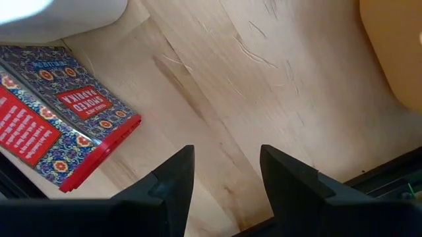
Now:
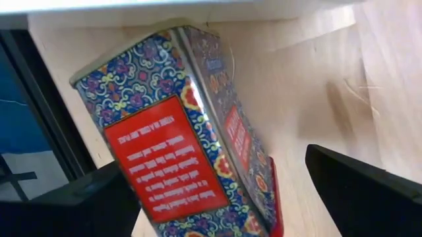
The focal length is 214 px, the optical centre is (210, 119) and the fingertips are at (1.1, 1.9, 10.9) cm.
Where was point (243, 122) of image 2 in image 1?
[104, 96]
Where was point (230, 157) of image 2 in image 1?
[53, 108]
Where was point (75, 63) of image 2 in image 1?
out of view
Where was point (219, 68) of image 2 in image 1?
[61, 66]
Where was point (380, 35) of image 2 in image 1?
[168, 21]
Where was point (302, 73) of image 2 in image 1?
[135, 55]
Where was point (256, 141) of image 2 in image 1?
[120, 106]
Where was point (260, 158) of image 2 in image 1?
[118, 113]
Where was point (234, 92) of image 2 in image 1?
[92, 79]
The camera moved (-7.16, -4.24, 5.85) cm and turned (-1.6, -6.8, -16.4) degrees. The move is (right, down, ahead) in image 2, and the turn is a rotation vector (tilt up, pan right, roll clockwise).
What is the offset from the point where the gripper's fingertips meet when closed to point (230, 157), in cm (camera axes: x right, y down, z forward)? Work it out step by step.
Same point in image 1: (53, 108)
Lens distortion: small
With the camera's turn undone = (53, 108) rotated by (1.6, 6.8, 16.4) degrees = (98, 66)
Shift in x = 98 − 230 = -132 px
Pixels from centre = 98 − 210 = -112 px
Depth = (focal length × move right − pixels from centre × move ahead) / shift = (214 × (-7.16) − (-112) × 5.85) / (-132) = (-1532.24 − (-655.2)) / (-132) = -877.04 / (-132) = 6.6 cm
Right of the camera = (x − centre x) × depth / focal length = (230 − 210) × 6.6 / 214 = 0.6 cm
Down from the camera = (y − centre y) × depth / focal length = (157 − 119) × 6.6 / 214 = 1.2 cm
From the fingertips = (right, down, depth) − fingertips = (0.6, 1.2, 6.6) − (1.1, 1.9, 10.9) = (-0.5, -0.7, -4.3) cm
Between the fingers? no
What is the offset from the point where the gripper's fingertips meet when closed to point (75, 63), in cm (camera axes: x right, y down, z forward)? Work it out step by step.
Same point in image 1: out of view, so can't triangulate
Depth ≈ 14.4 cm
Right of the camera = (x − centre x) × depth / focal length = (75 − 210) × 14.4 / 214 = -9.1 cm
Down from the camera = (y − centre y) × depth / focal length = (63 − 119) × 14.4 / 214 = -3.8 cm
From the fingertips = (right, down, depth) − fingertips = (-9.1, -3.8, 14.4) − (1.1, 1.9, 10.9) = (-10.2, -5.7, 3.5) cm
Between the fingers? no
